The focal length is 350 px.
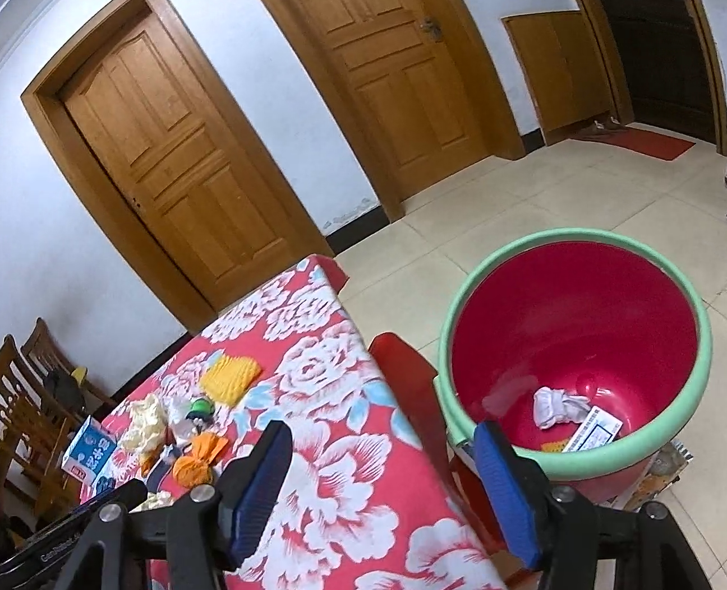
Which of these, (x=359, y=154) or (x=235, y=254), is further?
(x=235, y=254)

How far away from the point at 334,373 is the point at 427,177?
198.5 centimetres

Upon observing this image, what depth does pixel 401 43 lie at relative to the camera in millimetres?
1622

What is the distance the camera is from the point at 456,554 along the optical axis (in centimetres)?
13.4

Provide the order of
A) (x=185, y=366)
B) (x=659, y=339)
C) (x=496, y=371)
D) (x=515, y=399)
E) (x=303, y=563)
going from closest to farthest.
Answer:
1. (x=303, y=563)
2. (x=659, y=339)
3. (x=496, y=371)
4. (x=515, y=399)
5. (x=185, y=366)

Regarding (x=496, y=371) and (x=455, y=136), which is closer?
(x=496, y=371)

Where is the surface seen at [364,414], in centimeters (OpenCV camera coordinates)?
(0.0, 8.8, 24.3)

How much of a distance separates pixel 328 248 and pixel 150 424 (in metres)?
1.628

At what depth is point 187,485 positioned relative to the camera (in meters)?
0.245

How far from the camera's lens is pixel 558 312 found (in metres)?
0.363

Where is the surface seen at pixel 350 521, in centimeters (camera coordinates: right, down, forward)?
(-1.0, 13.9, 17.9)

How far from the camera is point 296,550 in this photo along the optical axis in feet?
0.579

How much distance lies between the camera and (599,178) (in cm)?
133.0

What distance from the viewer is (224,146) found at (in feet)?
5.496

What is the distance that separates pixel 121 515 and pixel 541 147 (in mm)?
2413

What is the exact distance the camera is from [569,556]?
4.5 cm

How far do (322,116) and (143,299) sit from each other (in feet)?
4.638

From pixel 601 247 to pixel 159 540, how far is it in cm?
38.2

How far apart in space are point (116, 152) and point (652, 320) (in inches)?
92.66

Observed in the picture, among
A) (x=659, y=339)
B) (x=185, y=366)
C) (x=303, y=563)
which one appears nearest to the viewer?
(x=303, y=563)

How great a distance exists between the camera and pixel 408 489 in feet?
0.587

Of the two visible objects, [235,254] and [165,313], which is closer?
[165,313]

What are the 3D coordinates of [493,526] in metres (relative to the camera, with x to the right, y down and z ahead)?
(0.150, 0.265, 0.312)
